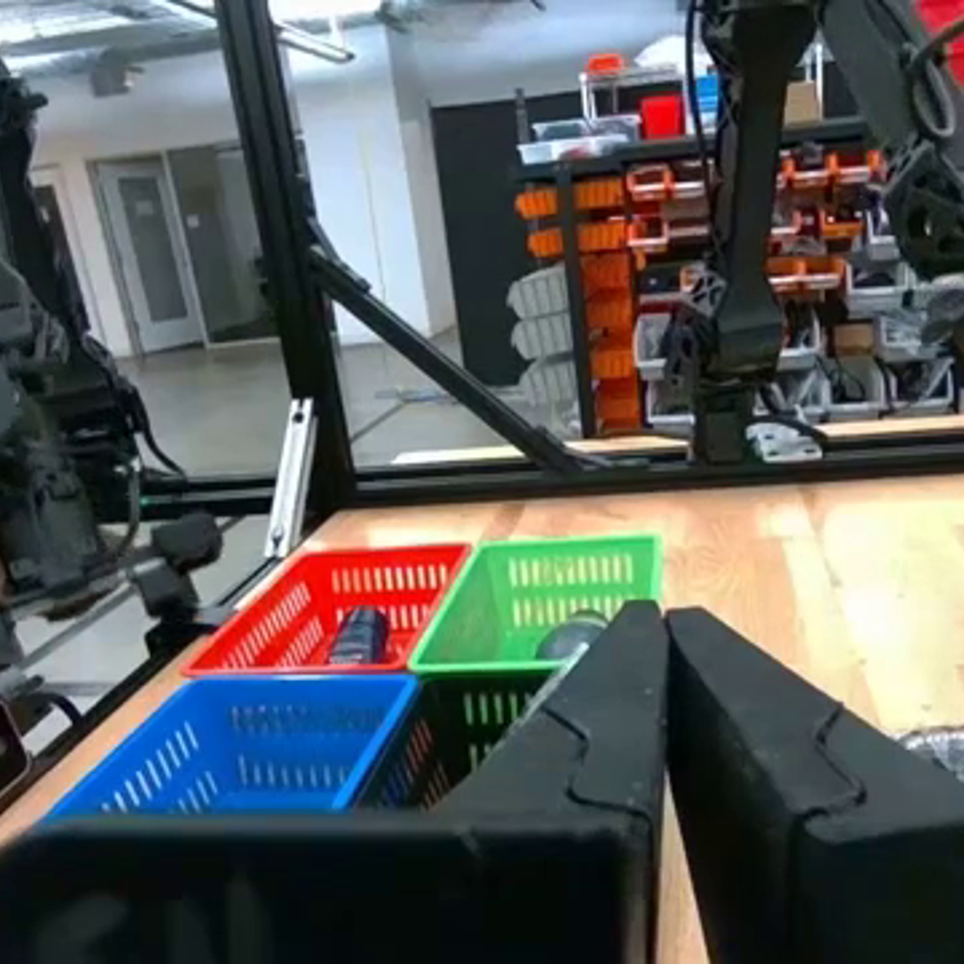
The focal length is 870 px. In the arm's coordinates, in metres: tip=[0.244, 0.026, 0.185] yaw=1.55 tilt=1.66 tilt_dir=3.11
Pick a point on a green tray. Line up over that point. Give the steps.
Green tray: pixel (534, 579)
Spot straight below the gripper: below the image
Offset right in the image ≈ -0.051 m
Offset up in the image ≈ 0.388 m
Image right, in the arm's axes = (cos(yaw), sin(yaw)) = (cos(1.55), sin(1.55)) = (0.021, 1.000)
Image up, in the arm's axes = (-sin(yaw), cos(yaw)) = (-1.000, 0.021)
Move = offset right × image right + offset up × image up = -0.051 × (0.021, 1.000) + 0.388 × (-1.000, 0.021) = (-0.389, -0.043) m
New position = tip + move = (0.244, 0.026) + (-0.389, -0.043) = (-0.145, -0.017) m
Length of the move = √((-0.389)² + (-0.043)²) = 0.391 m
Lined up before the move (within 0.02 m)? 0.391 ≥ 0.02, so no
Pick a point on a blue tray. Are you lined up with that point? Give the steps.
Blue tray: pixel (255, 745)
Spot straight below the gripper: below the image
Offset right in the image ≈ -0.178 m
Offset up in the image ≈ 0.255 m
Image right, in the arm's axes = (cos(yaw), sin(yaw)) = (cos(1.55), sin(1.55)) = (0.021, 1.000)
Image up, in the arm's axes = (-sin(yaw), cos(yaw)) = (-1.000, 0.021)
Move = offset right × image right + offset up × image up = -0.178 × (0.021, 1.000) + 0.255 × (-1.000, 0.021) = (-0.259, -0.173) m
New position = tip + move = (0.244, 0.026) + (-0.259, -0.173) = (-0.015, -0.147) m
Length of the move = √((-0.259)² + (-0.173)²) = 0.311 m
Lined up (within 0.02 m)? 0.311 ≥ 0.02, so no
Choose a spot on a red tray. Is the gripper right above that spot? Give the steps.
Red tray: pixel (279, 633)
Spot straight below the gripper: below the image
Offset right in the image ≈ -0.200 m
Offset up in the image ≈ 0.360 m
Image right, in the arm's axes = (cos(yaw), sin(yaw)) = (cos(1.55), sin(1.55)) = (0.021, 1.000)
Image up, in the arm's axes = (-sin(yaw), cos(yaw)) = (-1.000, 0.021)
Move = offset right × image right + offset up × image up = -0.200 × (0.021, 1.000) + 0.360 × (-1.000, 0.021) = (-0.364, -0.192) m
New position = tip + move = (0.244, 0.026) + (-0.364, -0.192) = (-0.120, -0.166) m
Length of the move = √((-0.364)² + (-0.192)²) = 0.412 m
Lined up (within 0.02 m)? 0.412 ≥ 0.02, so no
